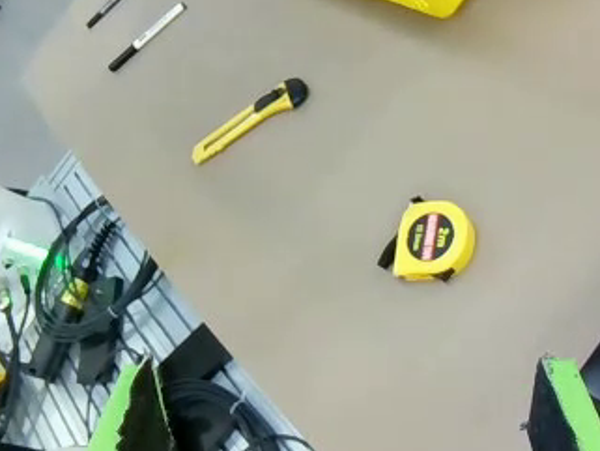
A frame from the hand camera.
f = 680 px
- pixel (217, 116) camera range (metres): 0.730
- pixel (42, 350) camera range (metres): 0.927
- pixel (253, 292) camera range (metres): 0.605
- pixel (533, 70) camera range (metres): 0.527
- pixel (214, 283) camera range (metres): 0.635
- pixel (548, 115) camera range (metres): 0.505
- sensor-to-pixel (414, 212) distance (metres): 0.518
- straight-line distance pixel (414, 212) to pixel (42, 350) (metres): 0.646
